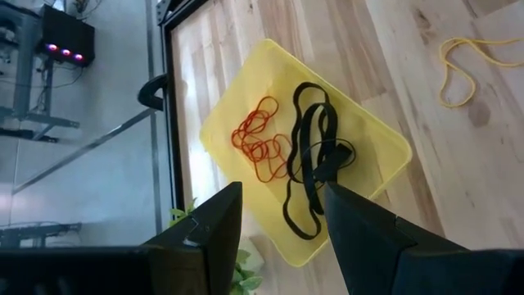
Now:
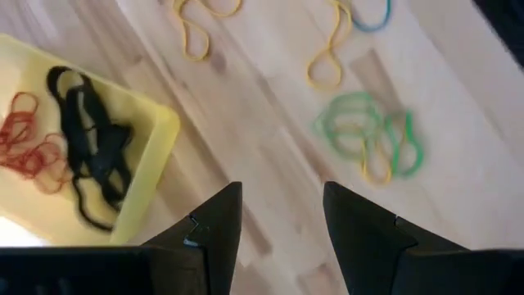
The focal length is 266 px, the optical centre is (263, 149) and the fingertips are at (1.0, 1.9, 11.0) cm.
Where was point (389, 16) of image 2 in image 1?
out of view
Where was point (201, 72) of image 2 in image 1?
[452, 120]
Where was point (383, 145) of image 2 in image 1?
out of view
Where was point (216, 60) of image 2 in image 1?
[476, 112]
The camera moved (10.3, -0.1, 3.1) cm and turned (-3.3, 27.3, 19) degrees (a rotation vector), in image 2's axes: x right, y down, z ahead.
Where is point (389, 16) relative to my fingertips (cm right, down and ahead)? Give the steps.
Same point in image 1: out of view, so can't triangulate
Depth by eye ≈ 27.7 cm
Right of the camera ≈ 13.2 cm
Down from the camera ≈ -14.0 cm
From the fingertips = (right, down, depth) - fingertips = (13.2, -14.0, 27.7) - (1.0, 1.9, 11.0) = (12.2, -15.9, 16.7) cm
Between the fingers? no
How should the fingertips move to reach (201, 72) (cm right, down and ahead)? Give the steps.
Same point in image 1: (452, 120)
Lens distortion: small
With the camera's turn undone = (452, 120) rotated by (3.3, -27.3, -19) degrees = (286, 79)
Parallax in x = 286 - 201 = 85 px
Pixels from centre = 286 - 263 = 23 px
Depth = (focal length * move right - pixels from centre * move ahead) / parallax = (266 * 10.3 - 23 * 3.1) / 85 = (2739.8 - 71.3) / 85 = 2668.5 / 85 = 31.4 cm
Right of the camera = (x - centre x) * depth / focal length = (201 - 263) * 31.4 / 266 = -7.3 cm
Down from the camera = (y - centre y) * depth / focal length = (72 - 149) * 31.4 / 266 = -9.1 cm
From the fingertips = (right, down, depth) - fingertips = (-7.3, -9.1, 31.4) - (1.0, 1.9, 11.0) = (-8.3, -11.0, 20.4) cm
Between the fingers? no
